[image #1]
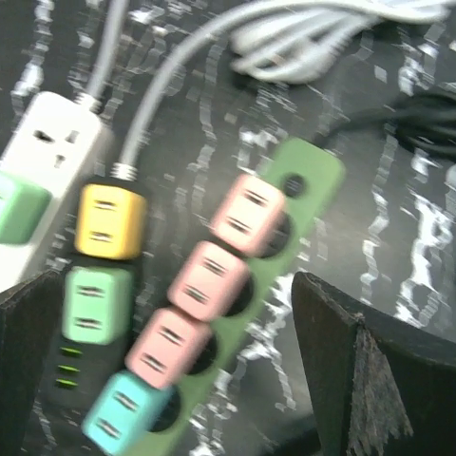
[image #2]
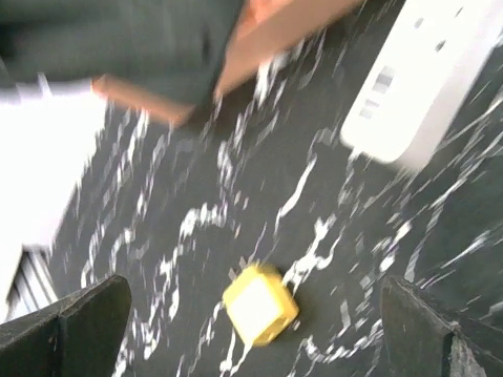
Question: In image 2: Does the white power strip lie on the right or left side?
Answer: Right.

